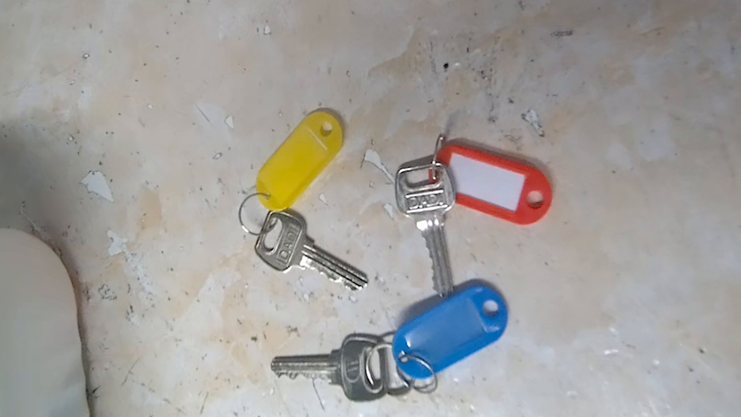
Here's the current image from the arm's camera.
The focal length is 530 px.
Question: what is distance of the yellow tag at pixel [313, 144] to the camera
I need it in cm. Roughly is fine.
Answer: ~24 cm

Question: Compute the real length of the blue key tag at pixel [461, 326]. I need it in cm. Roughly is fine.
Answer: ~5 cm

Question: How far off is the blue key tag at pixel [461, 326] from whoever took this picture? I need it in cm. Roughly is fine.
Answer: ~21 cm

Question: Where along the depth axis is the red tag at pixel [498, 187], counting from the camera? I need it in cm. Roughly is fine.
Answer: ~21 cm

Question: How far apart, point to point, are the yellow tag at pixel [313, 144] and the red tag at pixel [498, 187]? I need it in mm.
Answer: ~79 mm

